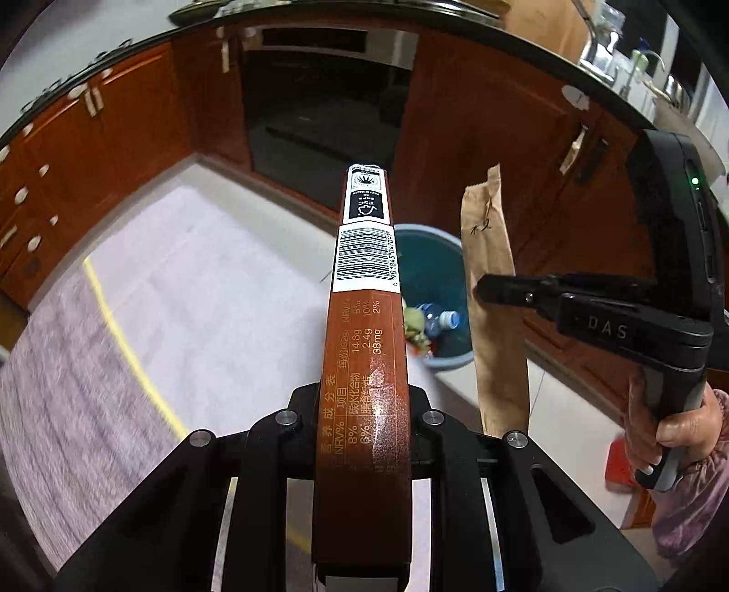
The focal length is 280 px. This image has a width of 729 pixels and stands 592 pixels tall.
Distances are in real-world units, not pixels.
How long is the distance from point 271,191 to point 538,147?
1.050 metres

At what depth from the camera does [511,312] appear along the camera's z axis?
169 millimetres

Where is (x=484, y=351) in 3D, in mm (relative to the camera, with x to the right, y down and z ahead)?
(91, 40, 183)

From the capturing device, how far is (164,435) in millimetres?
203

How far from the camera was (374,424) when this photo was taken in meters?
0.069

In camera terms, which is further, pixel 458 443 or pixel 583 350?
pixel 583 350

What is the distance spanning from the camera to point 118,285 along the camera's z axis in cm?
28.1

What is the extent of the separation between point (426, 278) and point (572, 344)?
1.855ft

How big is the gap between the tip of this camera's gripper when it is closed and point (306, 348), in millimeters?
150

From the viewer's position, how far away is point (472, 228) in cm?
19.2

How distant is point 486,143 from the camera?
1.537ft

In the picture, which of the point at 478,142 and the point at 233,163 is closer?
the point at 478,142

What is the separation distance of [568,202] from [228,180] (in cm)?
134.4

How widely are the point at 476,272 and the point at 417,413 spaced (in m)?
0.136

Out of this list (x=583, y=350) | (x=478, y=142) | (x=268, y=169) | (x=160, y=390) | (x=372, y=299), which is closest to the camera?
(x=372, y=299)

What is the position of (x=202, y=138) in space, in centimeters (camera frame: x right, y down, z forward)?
(-75.6, -77.4, 106.3)

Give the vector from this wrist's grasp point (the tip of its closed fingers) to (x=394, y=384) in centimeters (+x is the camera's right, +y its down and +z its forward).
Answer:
(1.1, -1.0, -5.4)

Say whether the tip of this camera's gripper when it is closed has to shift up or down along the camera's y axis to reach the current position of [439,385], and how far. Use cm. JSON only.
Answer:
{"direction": "down", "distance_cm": 5.5}

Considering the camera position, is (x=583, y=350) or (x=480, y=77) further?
(x=583, y=350)

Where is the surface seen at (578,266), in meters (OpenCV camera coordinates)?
(0.521, -0.070, 0.506)

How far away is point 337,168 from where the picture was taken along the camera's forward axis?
2.543ft

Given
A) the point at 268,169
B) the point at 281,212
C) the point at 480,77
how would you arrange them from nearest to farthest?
the point at 480,77 → the point at 268,169 → the point at 281,212

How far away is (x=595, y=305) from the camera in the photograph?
91 millimetres

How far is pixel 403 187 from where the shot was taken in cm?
69.0

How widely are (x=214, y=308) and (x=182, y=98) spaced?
132.4cm

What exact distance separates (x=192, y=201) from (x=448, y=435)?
0.461 meters

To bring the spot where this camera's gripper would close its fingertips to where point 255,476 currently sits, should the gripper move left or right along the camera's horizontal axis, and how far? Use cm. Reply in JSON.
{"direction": "left", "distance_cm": 2.4}
